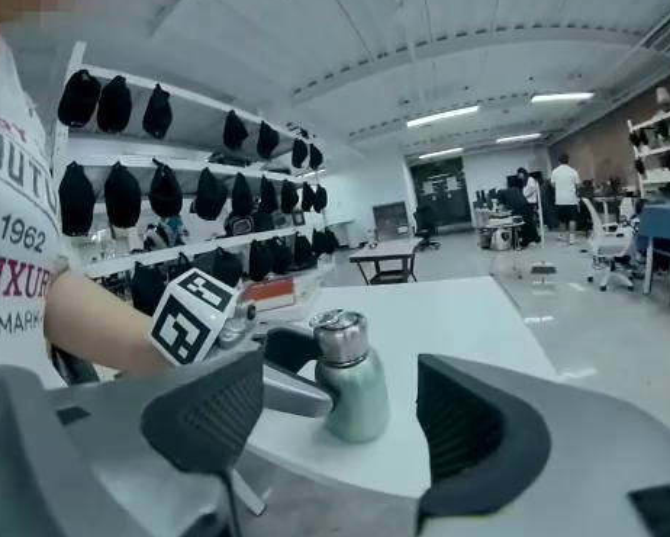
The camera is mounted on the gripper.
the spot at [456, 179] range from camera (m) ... 4.5
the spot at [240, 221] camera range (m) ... 1.5
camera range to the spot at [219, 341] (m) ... 0.2
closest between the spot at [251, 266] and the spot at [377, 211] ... spot at [251, 266]
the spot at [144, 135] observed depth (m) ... 1.0
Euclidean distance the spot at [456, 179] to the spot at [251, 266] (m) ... 5.1
